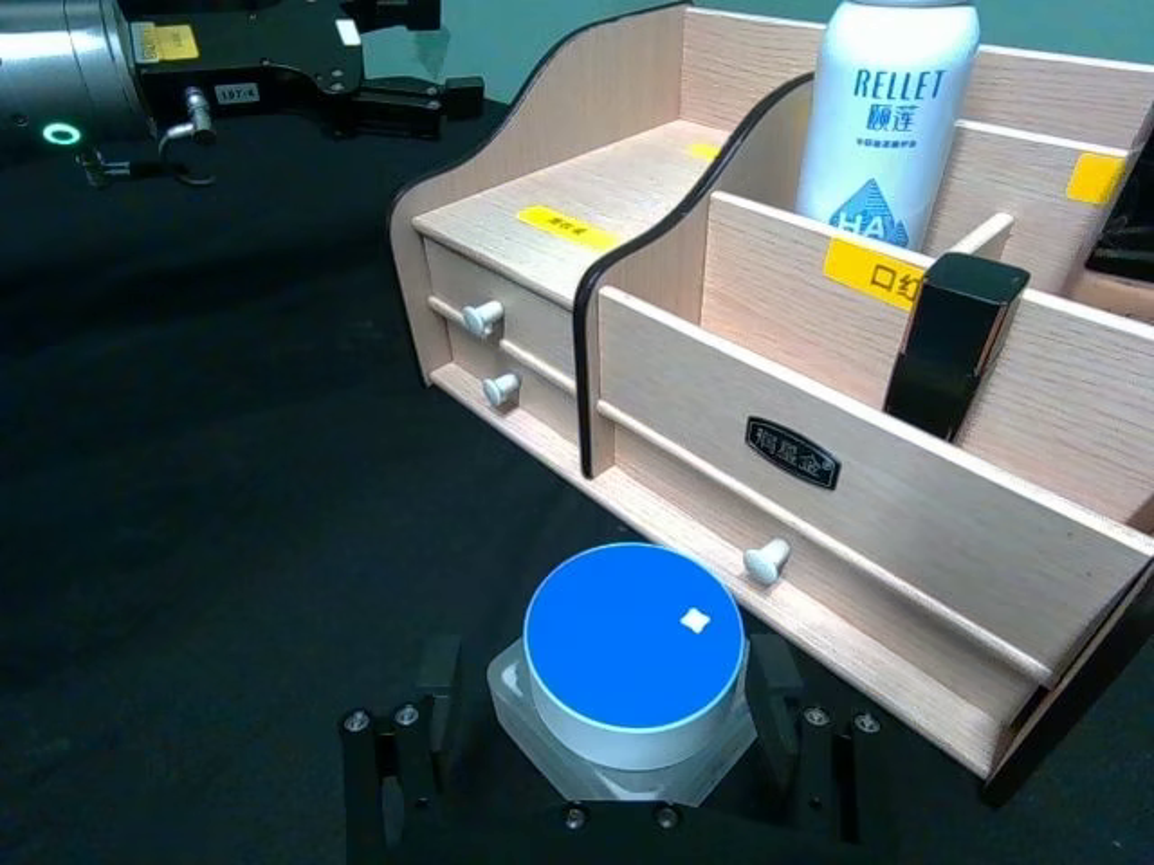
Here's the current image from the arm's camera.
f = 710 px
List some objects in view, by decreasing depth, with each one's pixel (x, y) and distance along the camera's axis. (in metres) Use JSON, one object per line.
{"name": "wooden desk organizer", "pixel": [622, 282], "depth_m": 0.238}
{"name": "white spray bottle", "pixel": [889, 87], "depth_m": 0.198}

